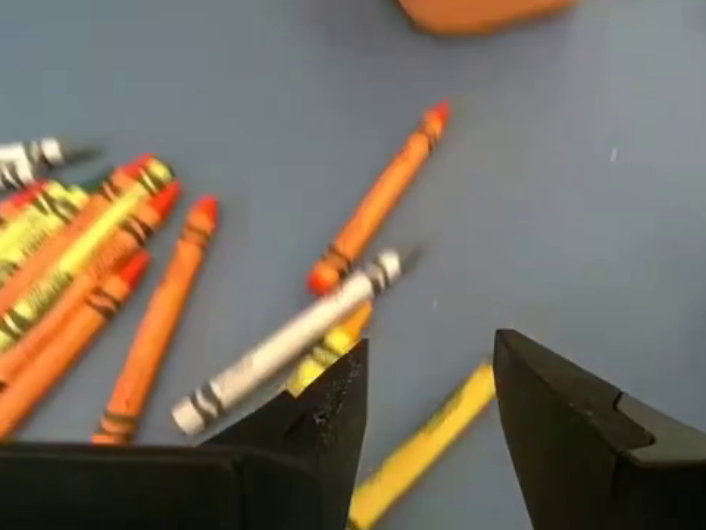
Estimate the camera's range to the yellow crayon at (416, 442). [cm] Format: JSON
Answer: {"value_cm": 12.5}
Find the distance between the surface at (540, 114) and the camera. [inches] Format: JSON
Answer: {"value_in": 7.2}
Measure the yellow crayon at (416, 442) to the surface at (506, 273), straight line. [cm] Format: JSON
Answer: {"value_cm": 6.1}
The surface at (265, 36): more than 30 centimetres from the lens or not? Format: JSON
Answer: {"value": false}
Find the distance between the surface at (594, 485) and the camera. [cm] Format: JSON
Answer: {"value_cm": 6.2}
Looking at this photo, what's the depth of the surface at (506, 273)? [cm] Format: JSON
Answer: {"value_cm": 15.1}
